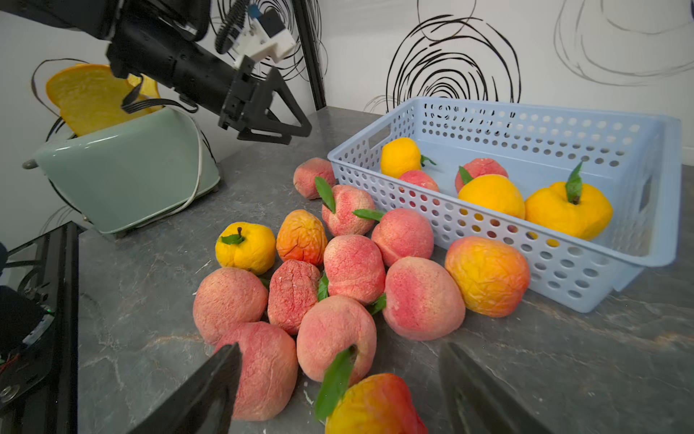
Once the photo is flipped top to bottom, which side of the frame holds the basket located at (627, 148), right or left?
Right
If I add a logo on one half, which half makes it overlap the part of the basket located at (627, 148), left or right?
Right
